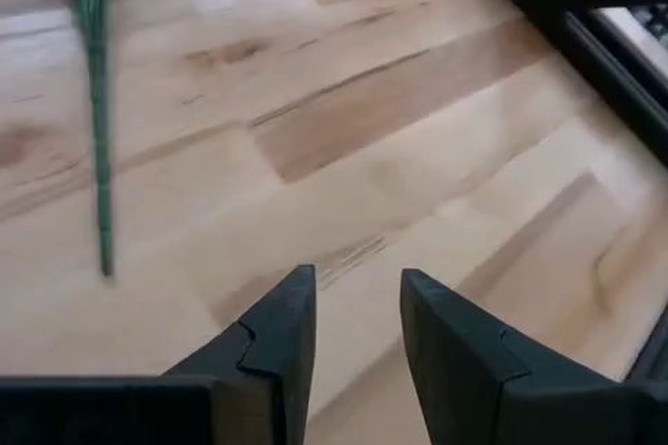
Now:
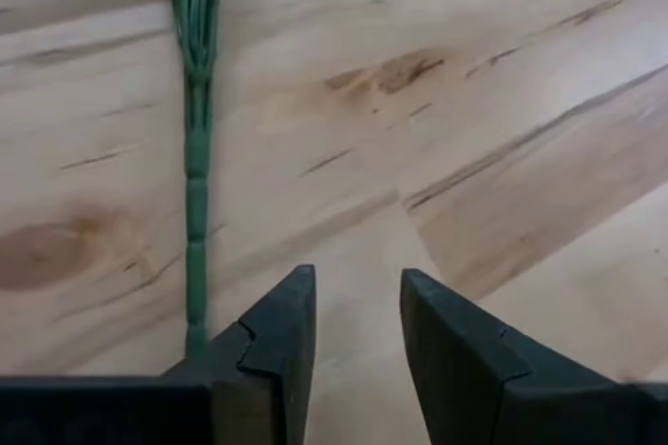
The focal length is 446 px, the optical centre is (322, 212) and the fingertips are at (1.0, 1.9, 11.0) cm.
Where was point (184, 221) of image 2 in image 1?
[92, 132]
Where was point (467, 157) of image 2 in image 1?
[287, 99]
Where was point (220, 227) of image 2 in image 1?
[117, 137]
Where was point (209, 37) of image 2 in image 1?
[102, 24]
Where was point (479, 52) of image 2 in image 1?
[294, 41]
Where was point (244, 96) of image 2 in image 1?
[129, 63]
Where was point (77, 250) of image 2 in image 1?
[17, 149]
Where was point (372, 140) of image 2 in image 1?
[220, 89]
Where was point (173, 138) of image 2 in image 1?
[81, 85]
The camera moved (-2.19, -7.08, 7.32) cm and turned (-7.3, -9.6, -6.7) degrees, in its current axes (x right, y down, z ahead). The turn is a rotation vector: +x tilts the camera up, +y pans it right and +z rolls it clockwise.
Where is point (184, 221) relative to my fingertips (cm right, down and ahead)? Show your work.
In image 1: (92, 132)
Lens distortion: small
Without the rotation = (92, 132) rotated by (7.3, 9.6, 6.7) degrees = (187, 58)
Parallax in y = 58 - 221 = -163 px
Pixels from centre = 58 - 212 = -154 px
Depth = (focal length · move down - pixels from centre · move ahead) / parallax = (446 · (-7.08) - (-154) · 7.32) / (-163) = (-3157.68 - (-1127.28)) / (-163) = -2030.4 / (-163) = 12.5 cm
Right of the camera = (x - centre x) · depth / focal length = (184 - 322) · 12.5 / 446 = -3.9 cm
Down from the camera = (y - centre y) · depth / focal length = (221 - 212) · 12.5 / 446 = 0.3 cm
Offset = (right, down, depth) - fingertips = (-3.9, 0.3, 12.5) - (1.0, 1.9, 11.0) = (-4.9, -1.6, 1.5) cm
Is that point where the fingertips would close? no
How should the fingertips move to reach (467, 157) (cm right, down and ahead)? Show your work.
In image 1: (287, 99)
Lens distortion: small
Without the rotation = (287, 99) rotated by (7.3, 9.6, 6.7) degrees = (379, 37)
Parallax in y = 37 - 157 = -120 px
Pixels from centre = 37 - 212 = -175 px
Depth = (focal length · move down - pixels from centre · move ahead) / parallax = (446 · (-7.08) - (-175) · 7.32) / (-120) = (-3157.68 - (-1281)) / (-120) = -1876.68 / (-120) = 15.6 cm
Right of the camera = (x - centre x) · depth / focal length = (467 - 322) · 15.6 / 446 = 5.1 cm
Down from the camera = (y - centre y) · depth / focal length = (157 - 212) · 15.6 / 446 = -1.9 cm
Offset = (right, down, depth) - fingertips = (5.1, -1.9, 15.6) - (1.0, 1.9, 11.0) = (4.1, -3.8, 4.6) cm
Is that point where the fingertips would close? no
